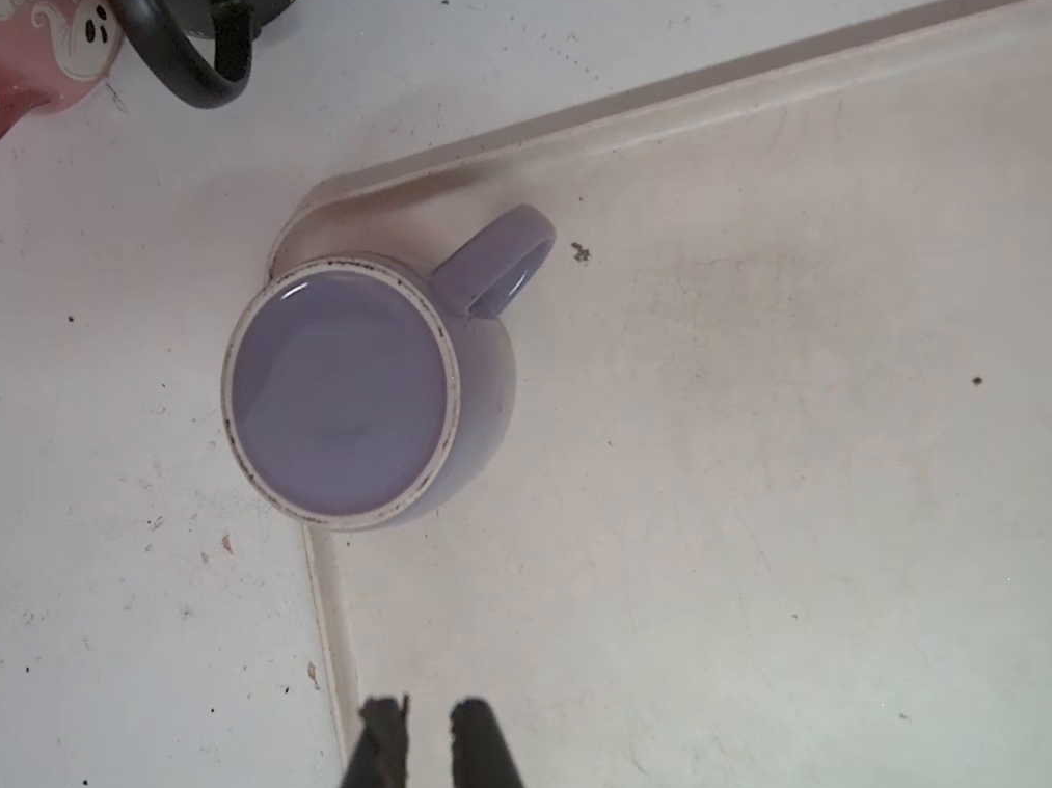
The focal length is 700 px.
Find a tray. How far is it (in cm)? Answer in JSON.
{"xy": [916, 582], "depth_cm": 24.3}
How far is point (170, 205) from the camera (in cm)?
31.5
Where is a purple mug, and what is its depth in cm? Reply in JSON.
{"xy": [370, 375], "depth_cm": 20.1}
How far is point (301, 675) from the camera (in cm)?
29.7
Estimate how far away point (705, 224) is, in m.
0.261
